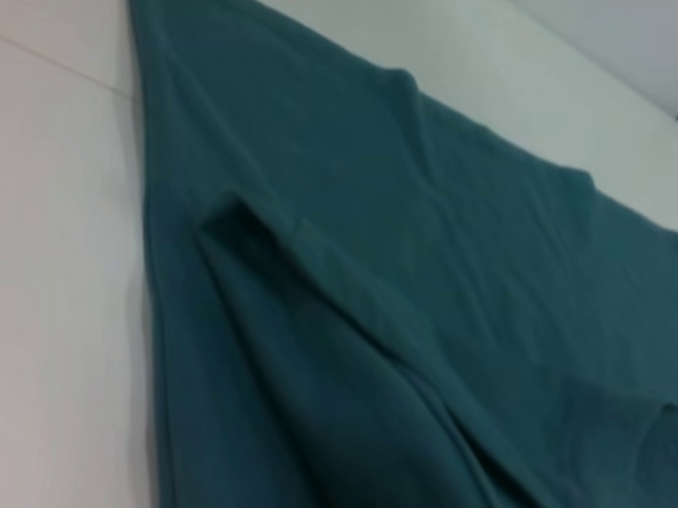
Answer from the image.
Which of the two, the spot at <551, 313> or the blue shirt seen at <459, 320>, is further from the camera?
The spot at <551, 313>.
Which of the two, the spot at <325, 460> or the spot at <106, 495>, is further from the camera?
The spot at <325, 460>.
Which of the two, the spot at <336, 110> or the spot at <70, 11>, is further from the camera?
The spot at <336, 110>.
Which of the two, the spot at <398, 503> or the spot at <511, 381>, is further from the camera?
The spot at <511, 381>.
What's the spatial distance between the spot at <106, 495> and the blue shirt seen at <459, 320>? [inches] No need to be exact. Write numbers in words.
Eight inches.
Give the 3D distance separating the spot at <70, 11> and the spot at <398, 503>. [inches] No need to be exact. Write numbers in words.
Nine inches.
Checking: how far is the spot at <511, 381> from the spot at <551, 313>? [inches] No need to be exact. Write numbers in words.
Three inches.
